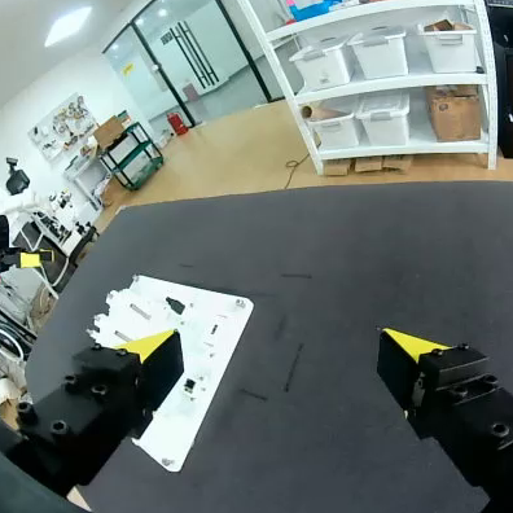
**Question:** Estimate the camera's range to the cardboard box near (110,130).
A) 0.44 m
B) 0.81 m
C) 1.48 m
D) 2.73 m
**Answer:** D) 2.73 m

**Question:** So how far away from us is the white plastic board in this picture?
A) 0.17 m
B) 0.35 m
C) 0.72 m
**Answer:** B) 0.35 m

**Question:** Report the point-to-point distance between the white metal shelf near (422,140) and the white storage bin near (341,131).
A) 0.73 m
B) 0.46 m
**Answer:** B) 0.46 m

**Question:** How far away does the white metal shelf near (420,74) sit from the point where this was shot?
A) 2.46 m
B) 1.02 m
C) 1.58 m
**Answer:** B) 1.02 m

